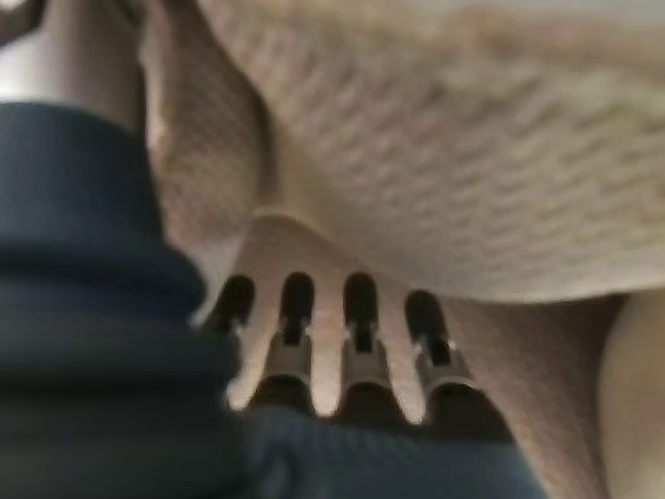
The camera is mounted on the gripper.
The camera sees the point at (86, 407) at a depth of 51 mm.
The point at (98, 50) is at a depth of 68 mm.
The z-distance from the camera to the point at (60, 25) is 65 mm.
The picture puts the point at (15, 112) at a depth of 57 mm.
